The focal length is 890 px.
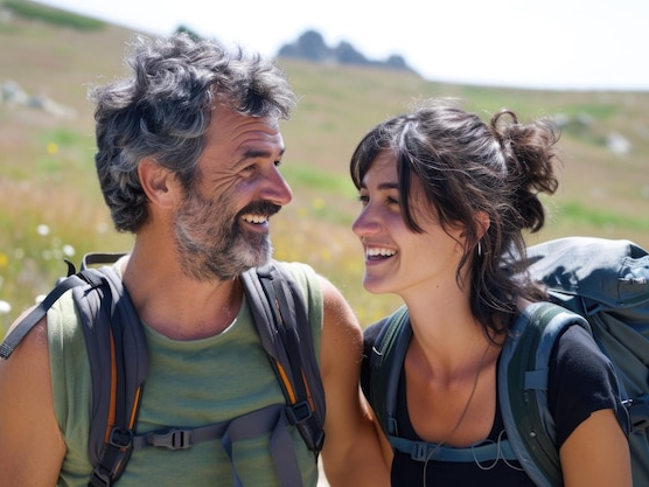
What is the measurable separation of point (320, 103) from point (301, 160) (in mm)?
23625

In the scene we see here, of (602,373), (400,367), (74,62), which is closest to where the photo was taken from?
(602,373)

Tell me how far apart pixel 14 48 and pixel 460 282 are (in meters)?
60.1

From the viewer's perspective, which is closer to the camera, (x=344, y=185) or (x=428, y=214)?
(x=428, y=214)

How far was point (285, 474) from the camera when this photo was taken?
104 inches

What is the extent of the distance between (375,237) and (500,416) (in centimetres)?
68

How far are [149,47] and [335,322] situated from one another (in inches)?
42.9

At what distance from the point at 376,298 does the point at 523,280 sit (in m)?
5.04

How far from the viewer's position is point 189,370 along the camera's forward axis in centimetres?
270

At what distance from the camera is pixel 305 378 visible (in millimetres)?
2757

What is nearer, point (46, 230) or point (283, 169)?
point (46, 230)

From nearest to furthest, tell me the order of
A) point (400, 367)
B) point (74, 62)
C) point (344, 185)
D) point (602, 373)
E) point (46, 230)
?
1. point (602, 373)
2. point (400, 367)
3. point (46, 230)
4. point (344, 185)
5. point (74, 62)

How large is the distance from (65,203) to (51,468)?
682 centimetres

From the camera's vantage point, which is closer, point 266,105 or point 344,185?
point 266,105

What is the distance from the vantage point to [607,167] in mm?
46732

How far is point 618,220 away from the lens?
29.5 metres

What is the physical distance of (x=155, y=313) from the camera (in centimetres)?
280

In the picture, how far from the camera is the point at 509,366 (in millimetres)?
2646

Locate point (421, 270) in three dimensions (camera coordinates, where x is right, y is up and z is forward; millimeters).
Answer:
(314, -86, 2870)

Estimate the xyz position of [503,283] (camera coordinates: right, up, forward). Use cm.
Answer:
(58, -13, 291)

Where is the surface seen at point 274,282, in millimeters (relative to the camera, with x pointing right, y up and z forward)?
(-162, -126, 2907)

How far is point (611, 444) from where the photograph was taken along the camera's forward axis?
248 cm

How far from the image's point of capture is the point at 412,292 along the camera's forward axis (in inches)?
114
